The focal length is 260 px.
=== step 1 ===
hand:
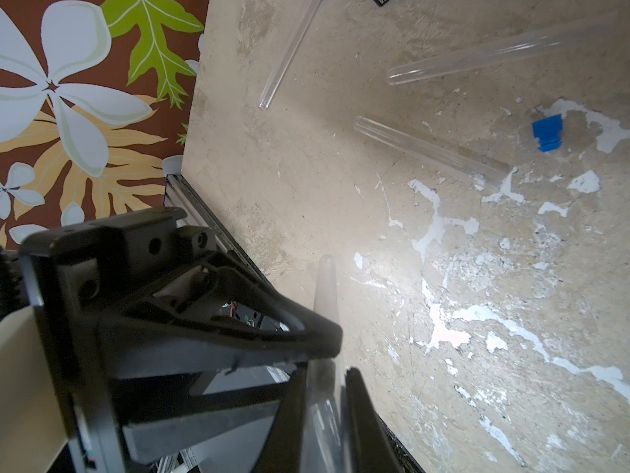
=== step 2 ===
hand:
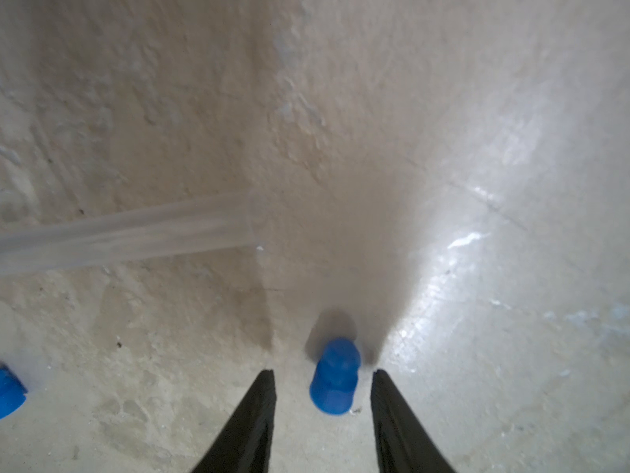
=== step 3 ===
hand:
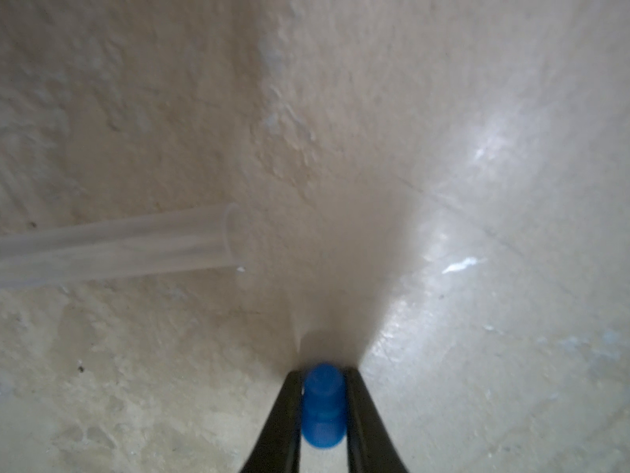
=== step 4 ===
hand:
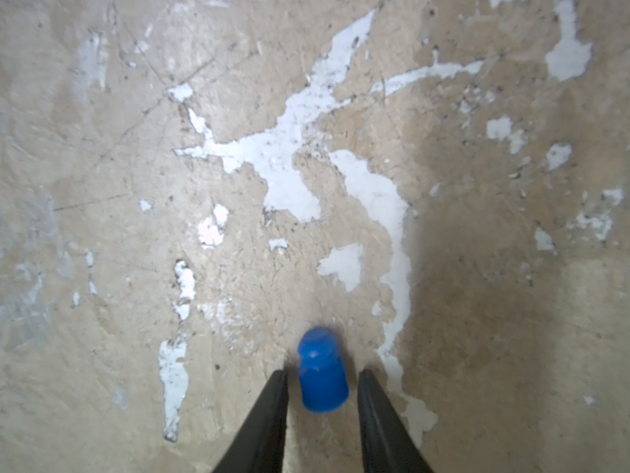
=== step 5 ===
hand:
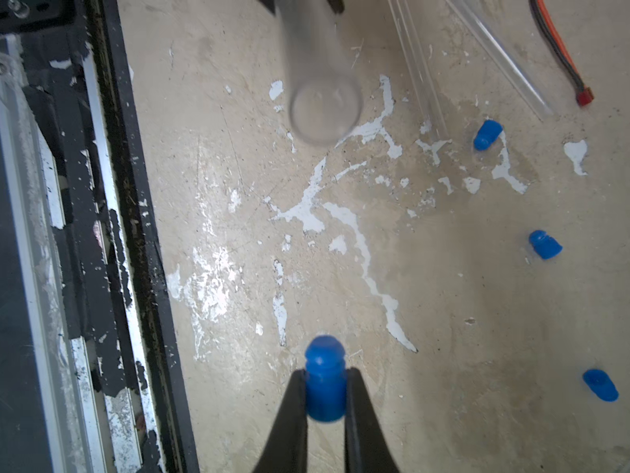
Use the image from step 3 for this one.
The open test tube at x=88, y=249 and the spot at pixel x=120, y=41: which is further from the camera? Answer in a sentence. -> The open test tube at x=88, y=249 is further.
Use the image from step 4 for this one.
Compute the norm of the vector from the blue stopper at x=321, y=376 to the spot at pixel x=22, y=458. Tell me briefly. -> Around 13 cm.
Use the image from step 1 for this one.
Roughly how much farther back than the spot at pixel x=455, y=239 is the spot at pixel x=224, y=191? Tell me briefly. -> Close to 24 cm.
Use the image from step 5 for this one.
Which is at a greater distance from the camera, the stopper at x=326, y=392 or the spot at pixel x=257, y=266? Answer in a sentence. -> The spot at pixel x=257, y=266 is the farther one.
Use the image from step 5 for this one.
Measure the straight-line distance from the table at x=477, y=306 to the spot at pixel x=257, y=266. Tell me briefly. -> Estimated: 19 cm.
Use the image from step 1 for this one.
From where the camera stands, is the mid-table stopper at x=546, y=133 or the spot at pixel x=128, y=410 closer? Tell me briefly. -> The spot at pixel x=128, y=410, by the look of it.
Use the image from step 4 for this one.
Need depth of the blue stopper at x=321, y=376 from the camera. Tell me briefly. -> Looks like 9 cm.
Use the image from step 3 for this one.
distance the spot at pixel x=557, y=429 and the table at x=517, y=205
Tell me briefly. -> Roughly 9 cm in a straight line.
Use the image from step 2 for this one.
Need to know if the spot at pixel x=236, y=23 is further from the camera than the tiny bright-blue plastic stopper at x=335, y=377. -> no
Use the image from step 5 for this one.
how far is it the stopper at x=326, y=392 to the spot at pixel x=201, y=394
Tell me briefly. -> About 19 cm apart.
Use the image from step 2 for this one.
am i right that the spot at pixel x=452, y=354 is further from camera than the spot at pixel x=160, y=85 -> yes
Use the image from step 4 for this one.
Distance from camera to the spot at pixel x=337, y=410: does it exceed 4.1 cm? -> yes
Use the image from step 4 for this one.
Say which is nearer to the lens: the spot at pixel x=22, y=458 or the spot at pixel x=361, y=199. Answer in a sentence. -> The spot at pixel x=361, y=199 is the nearer one.
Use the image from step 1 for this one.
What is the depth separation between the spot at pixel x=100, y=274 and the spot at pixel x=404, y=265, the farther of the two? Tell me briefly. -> By about 16 cm.
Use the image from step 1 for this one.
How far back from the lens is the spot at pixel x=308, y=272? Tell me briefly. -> Around 35 cm.
